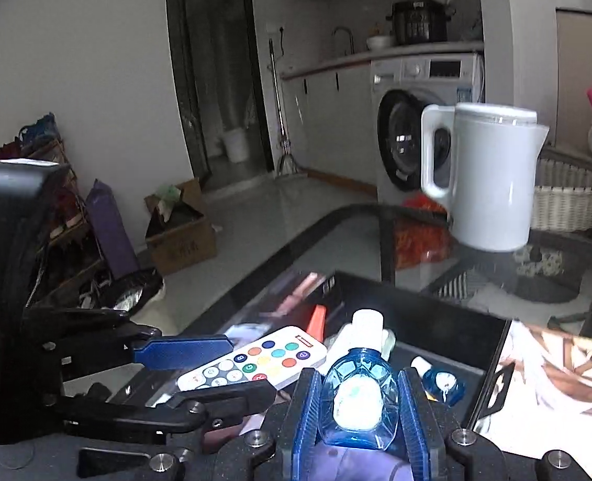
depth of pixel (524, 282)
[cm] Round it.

35 centimetres

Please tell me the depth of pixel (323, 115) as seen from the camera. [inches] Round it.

83 inches

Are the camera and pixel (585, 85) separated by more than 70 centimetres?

yes

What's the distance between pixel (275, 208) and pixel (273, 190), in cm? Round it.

40 centimetres

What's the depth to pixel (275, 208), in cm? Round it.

209 centimetres

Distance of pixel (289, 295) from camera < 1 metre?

yes

